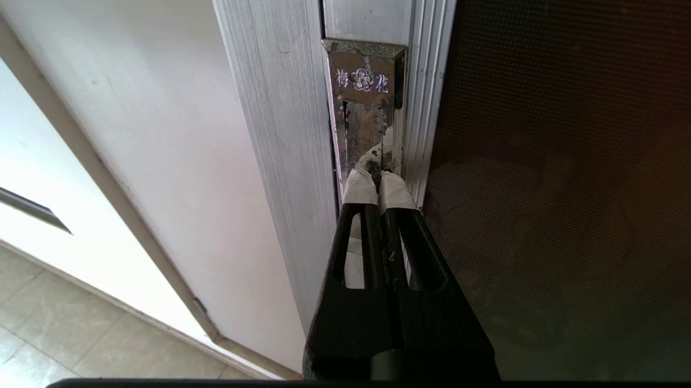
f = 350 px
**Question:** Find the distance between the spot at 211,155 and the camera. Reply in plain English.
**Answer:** Around 587 millimetres.

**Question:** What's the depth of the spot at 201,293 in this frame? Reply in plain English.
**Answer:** About 1148 millimetres from the camera.

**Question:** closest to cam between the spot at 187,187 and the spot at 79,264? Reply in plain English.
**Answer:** The nearer one is the spot at 187,187.

